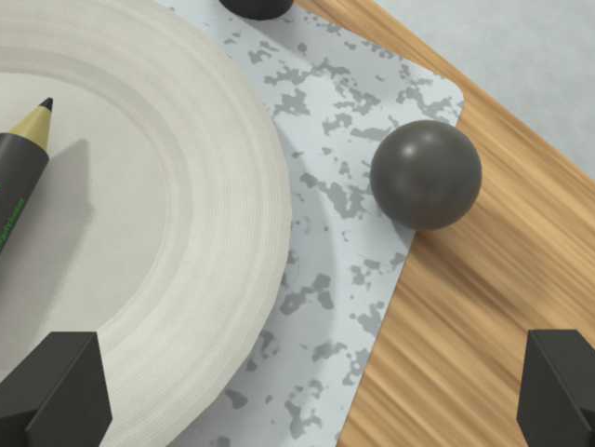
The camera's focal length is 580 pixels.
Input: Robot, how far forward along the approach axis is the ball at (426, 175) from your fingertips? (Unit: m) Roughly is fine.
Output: around 0.07 m
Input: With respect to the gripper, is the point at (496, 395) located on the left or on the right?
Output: right
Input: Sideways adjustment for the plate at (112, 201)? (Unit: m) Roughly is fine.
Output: 0.06 m to the left
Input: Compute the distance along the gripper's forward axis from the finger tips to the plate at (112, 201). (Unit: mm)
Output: around 75 mm
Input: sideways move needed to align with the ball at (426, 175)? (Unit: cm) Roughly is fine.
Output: 3 cm to the right
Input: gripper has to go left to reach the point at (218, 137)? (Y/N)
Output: Y
